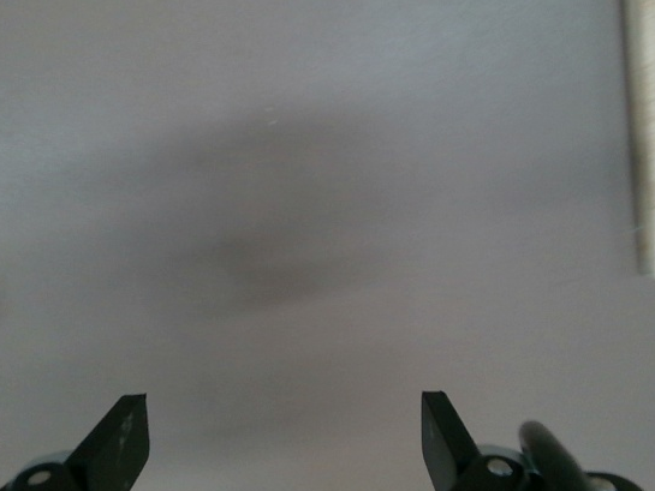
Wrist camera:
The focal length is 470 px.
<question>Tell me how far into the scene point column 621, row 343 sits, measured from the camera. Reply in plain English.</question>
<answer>The camera is 36.5 centimeters from point column 621, row 343.</answer>
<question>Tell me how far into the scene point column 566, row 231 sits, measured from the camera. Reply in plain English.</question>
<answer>The camera is 33.8 centimeters from point column 566, row 231.</answer>
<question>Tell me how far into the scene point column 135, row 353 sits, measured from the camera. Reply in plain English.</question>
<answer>The camera is 38.9 centimeters from point column 135, row 353.</answer>
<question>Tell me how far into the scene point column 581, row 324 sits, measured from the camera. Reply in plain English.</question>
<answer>The camera is 36.2 centimeters from point column 581, row 324.</answer>
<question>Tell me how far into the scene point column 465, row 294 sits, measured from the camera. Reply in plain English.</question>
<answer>The camera is 35.8 centimeters from point column 465, row 294.</answer>
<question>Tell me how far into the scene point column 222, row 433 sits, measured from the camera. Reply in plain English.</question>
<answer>The camera is 41.1 centimeters from point column 222, row 433.</answer>
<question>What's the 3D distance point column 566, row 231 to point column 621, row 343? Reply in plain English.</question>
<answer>Roughly 10.6 centimeters.</answer>
